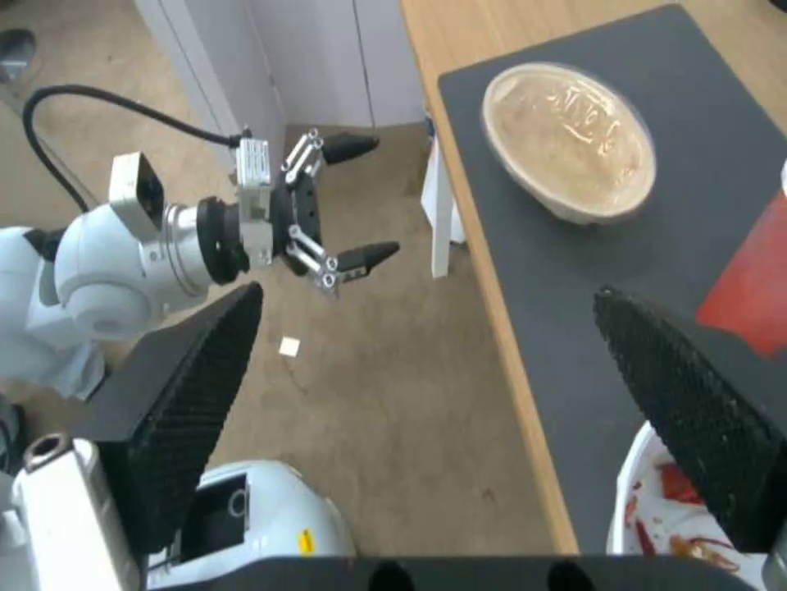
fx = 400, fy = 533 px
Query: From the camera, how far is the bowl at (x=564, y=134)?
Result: 50.3 centimetres
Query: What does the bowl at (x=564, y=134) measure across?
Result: 21.2 centimetres
